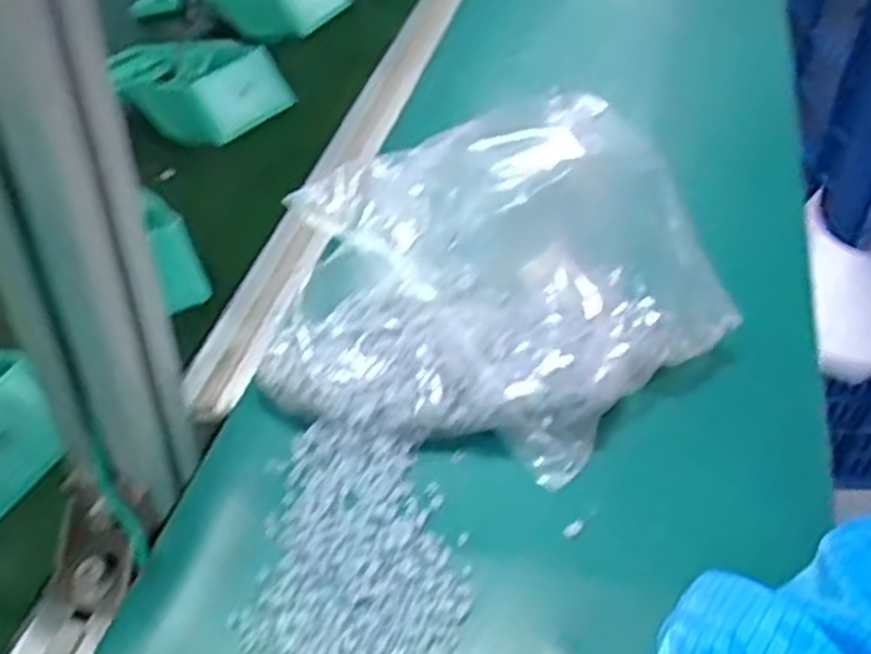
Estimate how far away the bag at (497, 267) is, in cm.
48.1
